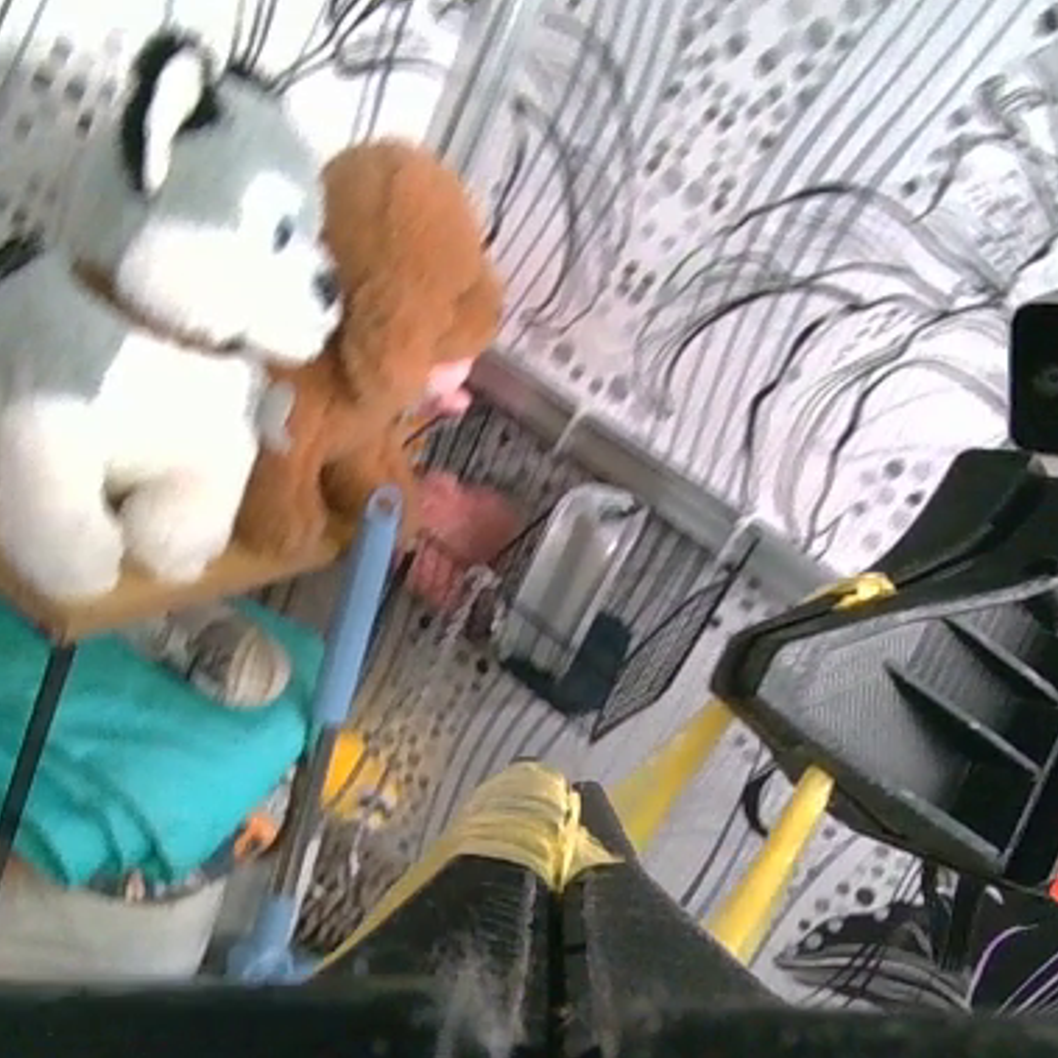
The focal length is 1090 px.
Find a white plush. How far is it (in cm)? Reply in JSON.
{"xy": [96, 403], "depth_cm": 47.0}
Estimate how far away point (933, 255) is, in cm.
72.0
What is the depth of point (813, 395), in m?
0.78
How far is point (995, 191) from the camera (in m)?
0.69
